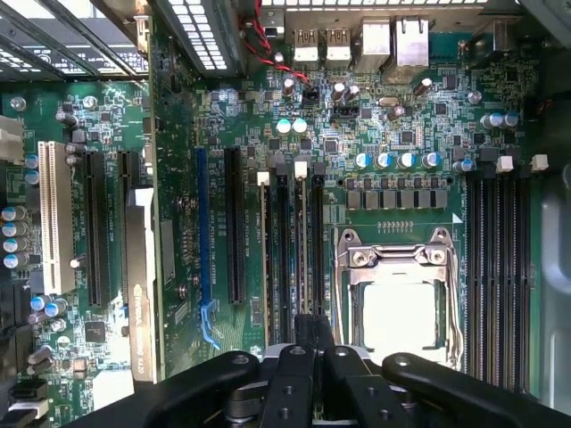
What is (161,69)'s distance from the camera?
144 millimetres

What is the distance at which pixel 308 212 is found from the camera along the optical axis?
20.7cm

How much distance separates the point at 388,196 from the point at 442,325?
3.32 inches

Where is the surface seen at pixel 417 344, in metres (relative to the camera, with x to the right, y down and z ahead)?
(0.079, 0.075, 0.208)

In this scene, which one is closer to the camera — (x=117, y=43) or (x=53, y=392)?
(x=117, y=43)

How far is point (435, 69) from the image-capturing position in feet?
0.68

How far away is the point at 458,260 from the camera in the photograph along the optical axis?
0.21 m

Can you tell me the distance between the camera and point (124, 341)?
21.1cm

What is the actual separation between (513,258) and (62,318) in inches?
10.84

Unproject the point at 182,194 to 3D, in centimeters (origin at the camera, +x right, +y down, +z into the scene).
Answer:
(-4.9, -1.1, 16.8)

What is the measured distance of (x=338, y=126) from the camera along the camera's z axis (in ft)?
0.68

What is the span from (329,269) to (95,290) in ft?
0.45

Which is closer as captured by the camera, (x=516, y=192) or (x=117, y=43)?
(x=117, y=43)

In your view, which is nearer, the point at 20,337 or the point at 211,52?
the point at 211,52

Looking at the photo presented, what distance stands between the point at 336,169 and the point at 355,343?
0.341ft

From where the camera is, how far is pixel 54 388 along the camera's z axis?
21.1 cm

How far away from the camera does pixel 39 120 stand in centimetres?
20.5

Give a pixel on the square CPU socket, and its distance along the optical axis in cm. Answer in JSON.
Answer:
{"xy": [397, 294], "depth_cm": 20.6}
